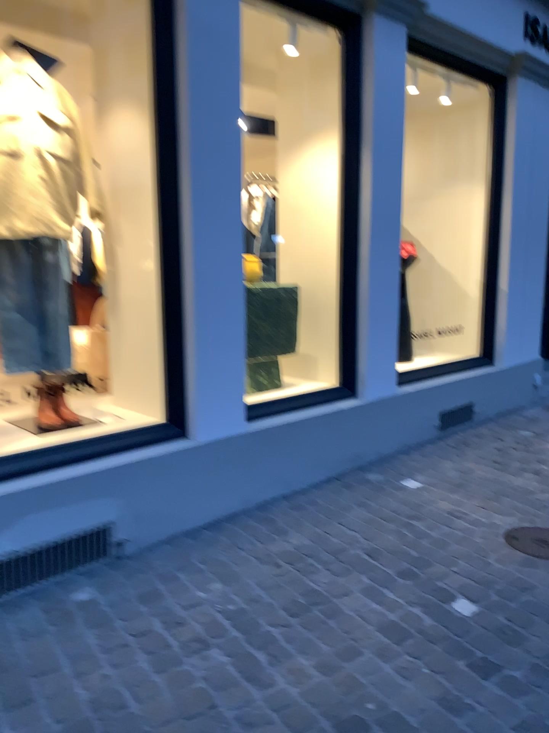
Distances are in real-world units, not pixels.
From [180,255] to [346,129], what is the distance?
4.84 feet

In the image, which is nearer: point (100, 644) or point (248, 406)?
point (100, 644)

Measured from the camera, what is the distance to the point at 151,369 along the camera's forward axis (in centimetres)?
306

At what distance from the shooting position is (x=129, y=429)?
2861mm

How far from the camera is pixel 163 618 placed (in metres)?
2.15

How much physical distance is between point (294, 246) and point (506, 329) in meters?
1.94

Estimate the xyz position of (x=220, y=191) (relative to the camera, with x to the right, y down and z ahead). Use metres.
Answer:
(-0.24, -0.75, 2.75)

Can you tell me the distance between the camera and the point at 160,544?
2.69 m

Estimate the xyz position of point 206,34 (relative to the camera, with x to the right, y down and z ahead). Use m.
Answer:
(-0.29, -1.41, 2.64)

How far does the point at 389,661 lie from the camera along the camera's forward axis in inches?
76.0

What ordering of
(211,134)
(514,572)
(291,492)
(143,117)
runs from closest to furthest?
1. (514,572)
2. (211,134)
3. (143,117)
4. (291,492)

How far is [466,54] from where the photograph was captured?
406cm

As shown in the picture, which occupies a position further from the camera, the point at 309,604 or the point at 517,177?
the point at 517,177

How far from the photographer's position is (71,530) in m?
2.38

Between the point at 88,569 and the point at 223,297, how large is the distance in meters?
1.30

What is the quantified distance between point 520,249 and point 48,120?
3597 mm

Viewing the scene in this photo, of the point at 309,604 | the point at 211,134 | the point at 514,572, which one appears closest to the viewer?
the point at 309,604

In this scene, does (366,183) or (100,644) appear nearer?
(100,644)

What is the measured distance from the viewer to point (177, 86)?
265cm

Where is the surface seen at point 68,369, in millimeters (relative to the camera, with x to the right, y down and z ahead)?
(-1027, 55, 3047)

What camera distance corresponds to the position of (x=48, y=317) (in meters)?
2.96

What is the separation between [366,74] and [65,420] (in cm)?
248

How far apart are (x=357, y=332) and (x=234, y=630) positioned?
6.60ft
